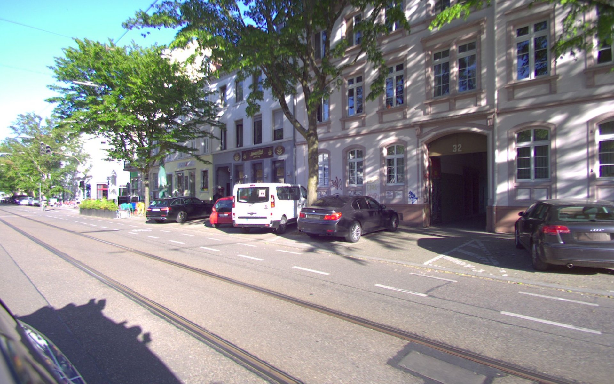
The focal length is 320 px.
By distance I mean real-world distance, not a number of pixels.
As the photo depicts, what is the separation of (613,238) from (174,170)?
99.7 ft

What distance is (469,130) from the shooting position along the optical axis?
12.7 meters

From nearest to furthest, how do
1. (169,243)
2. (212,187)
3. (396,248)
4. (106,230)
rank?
1. (396,248)
2. (169,243)
3. (106,230)
4. (212,187)

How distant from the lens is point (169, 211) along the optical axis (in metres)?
17.5

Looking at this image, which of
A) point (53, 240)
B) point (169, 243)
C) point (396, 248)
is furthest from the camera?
point (53, 240)

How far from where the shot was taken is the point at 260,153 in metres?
21.4

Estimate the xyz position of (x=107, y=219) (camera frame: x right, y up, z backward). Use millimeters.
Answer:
(-14155, -1989, -23149)

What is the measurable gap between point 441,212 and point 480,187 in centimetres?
746

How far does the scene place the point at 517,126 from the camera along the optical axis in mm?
11509

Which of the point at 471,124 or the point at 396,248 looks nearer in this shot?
the point at 396,248

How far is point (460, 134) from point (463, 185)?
556 centimetres

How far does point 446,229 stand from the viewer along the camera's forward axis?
523 inches

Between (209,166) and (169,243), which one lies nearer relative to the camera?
(169,243)

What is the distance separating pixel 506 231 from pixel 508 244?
244 cm

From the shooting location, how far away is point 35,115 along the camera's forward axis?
155ft

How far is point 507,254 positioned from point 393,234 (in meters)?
4.50

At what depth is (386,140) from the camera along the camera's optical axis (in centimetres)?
1515

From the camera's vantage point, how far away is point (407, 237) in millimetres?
11375

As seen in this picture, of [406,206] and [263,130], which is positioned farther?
[263,130]

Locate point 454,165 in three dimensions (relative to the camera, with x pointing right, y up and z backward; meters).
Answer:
(8.07, 1.30, -16.92)

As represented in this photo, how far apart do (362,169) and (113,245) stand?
11.8 meters

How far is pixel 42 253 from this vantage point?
8.81 metres

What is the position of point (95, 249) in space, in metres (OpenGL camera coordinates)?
(-6.04, -1.67, -9.30)
